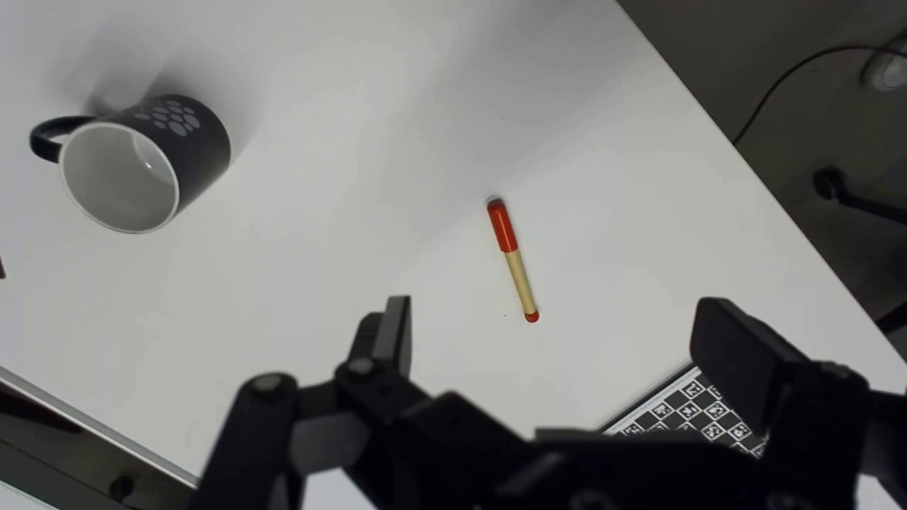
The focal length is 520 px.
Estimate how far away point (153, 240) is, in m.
0.48
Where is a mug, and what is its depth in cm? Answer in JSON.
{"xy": [202, 146], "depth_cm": 39.9}
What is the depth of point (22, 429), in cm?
64.1
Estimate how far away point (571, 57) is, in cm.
41.0
